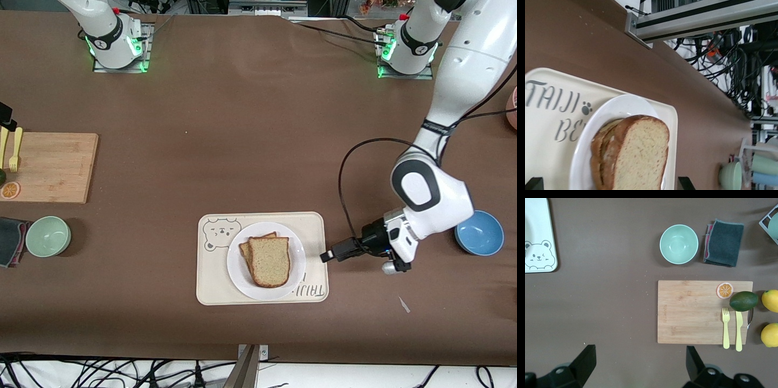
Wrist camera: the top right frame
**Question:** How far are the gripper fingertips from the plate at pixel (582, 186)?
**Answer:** about 6.7 inches

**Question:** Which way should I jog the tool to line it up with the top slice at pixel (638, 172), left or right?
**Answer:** right

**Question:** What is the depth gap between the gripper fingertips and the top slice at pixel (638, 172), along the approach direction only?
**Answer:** about 5.5 inches

